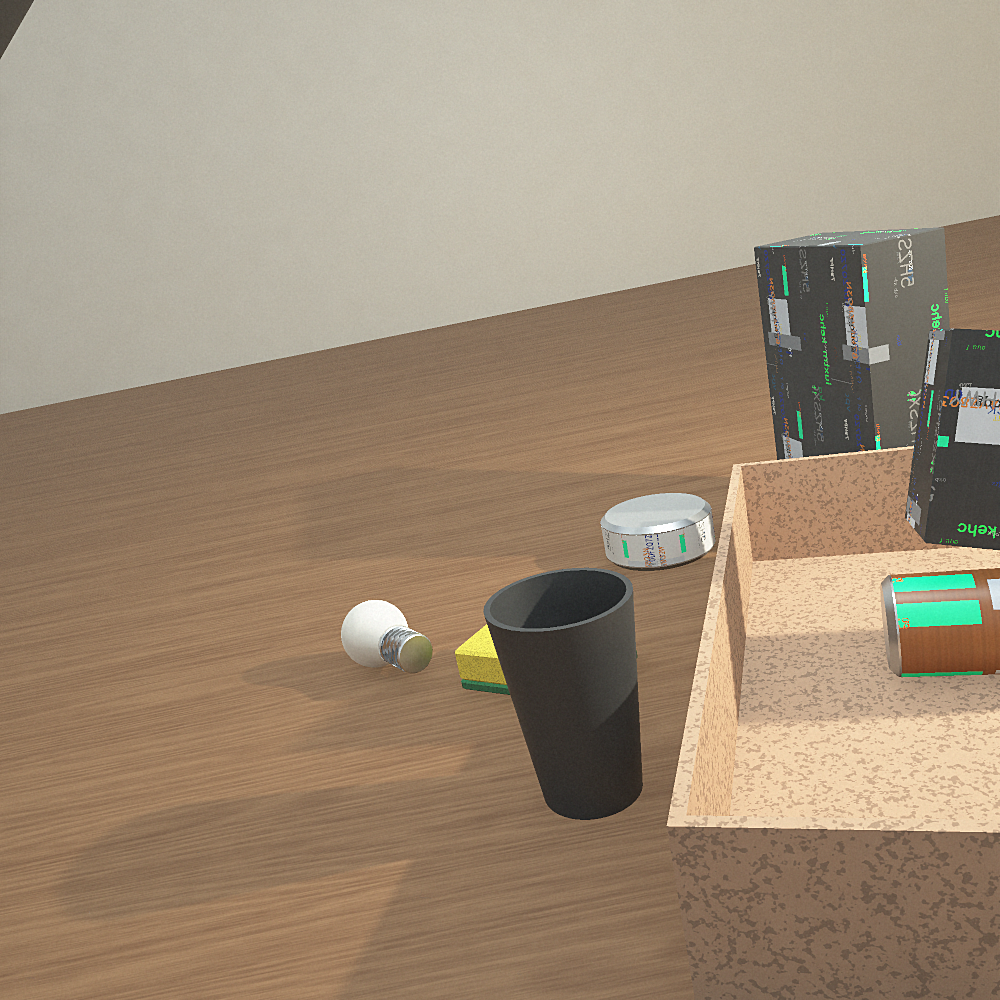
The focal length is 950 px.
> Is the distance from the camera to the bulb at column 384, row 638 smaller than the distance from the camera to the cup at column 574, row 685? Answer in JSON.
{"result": false}
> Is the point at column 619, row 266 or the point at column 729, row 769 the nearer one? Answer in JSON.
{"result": "point at column 729, row 769"}
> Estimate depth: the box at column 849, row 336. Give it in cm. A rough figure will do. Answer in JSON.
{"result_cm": 64}
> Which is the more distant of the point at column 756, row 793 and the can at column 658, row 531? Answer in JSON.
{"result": "can at column 658, row 531"}
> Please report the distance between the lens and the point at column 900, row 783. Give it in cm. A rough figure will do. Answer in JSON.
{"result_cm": 41}
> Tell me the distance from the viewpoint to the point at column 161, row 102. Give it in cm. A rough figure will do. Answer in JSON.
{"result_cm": 260}
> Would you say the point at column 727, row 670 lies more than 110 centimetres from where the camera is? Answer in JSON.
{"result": false}
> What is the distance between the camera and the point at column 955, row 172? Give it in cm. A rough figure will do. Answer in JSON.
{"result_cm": 278}
